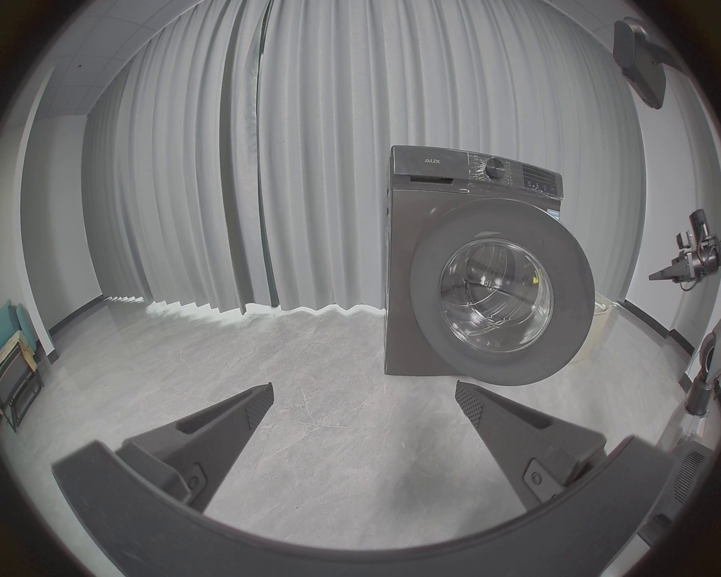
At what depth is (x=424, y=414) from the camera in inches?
23.96

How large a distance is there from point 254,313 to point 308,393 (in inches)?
33.06

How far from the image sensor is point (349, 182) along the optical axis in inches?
39.08

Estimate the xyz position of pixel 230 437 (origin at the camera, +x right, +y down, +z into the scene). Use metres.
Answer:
(-0.052, 0.060, 0.057)

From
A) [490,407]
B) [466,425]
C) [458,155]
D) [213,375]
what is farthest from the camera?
[213,375]

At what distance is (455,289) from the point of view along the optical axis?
56.6 centimetres

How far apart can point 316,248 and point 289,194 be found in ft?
1.156

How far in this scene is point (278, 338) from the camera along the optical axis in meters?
1.045

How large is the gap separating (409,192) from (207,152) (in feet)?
3.744

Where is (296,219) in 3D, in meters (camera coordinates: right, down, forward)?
(-0.368, -0.401, 1.067)

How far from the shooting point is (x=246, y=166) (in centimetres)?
88.5

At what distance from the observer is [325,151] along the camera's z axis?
90.3 centimetres

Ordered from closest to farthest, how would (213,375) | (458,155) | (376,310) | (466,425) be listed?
(458,155) < (466,425) < (213,375) < (376,310)

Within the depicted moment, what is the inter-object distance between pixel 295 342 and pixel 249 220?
29.99 inches

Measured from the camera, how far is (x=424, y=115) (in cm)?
80.7

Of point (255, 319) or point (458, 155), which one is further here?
point (255, 319)

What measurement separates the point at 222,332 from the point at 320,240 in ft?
2.819

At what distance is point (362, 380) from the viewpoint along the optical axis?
2.545 ft

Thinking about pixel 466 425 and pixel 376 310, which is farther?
pixel 376 310

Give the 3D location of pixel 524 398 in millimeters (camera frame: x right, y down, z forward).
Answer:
(683, 456, 583)

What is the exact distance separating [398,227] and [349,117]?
0.818m

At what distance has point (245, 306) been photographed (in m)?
1.183

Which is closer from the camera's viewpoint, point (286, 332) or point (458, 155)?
point (458, 155)
